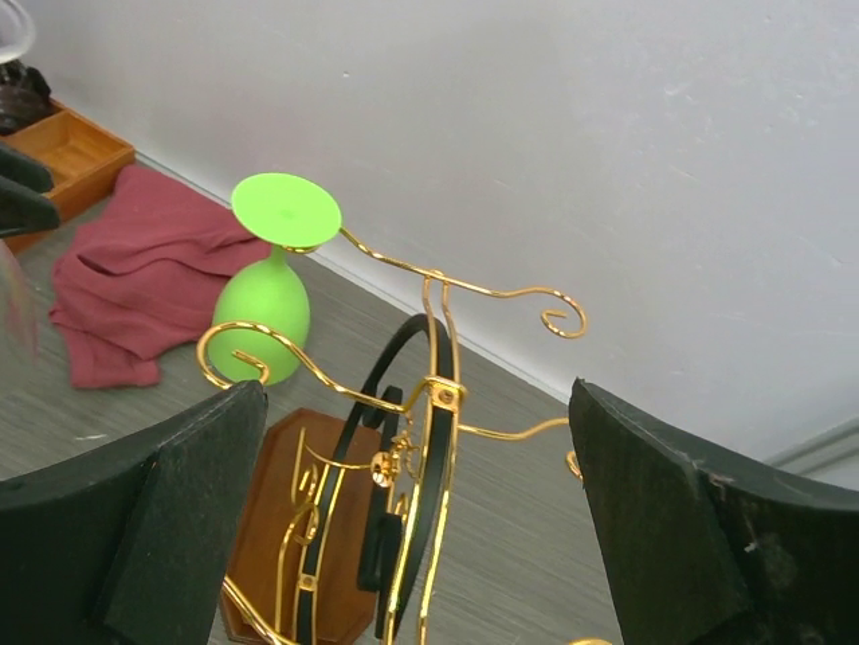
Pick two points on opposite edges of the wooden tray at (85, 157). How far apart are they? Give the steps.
True size: about 10.9 cm
Edges: (48, 117), (106, 196)
Size in pixels = sqrt((106 - 48)^2 + (196 - 117)^2) = 98 px
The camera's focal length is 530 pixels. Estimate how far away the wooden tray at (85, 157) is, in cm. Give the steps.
Depth = focal length * true size / size in pixels = 530 * 10.9 / 98 = 58.9 cm
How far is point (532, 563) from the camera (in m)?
0.560
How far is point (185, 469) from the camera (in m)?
0.101
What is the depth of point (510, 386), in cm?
69.7
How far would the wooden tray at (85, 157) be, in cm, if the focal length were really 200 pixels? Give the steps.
Depth = focal length * true size / size in pixels = 200 * 10.9 / 98 = 22.2 cm
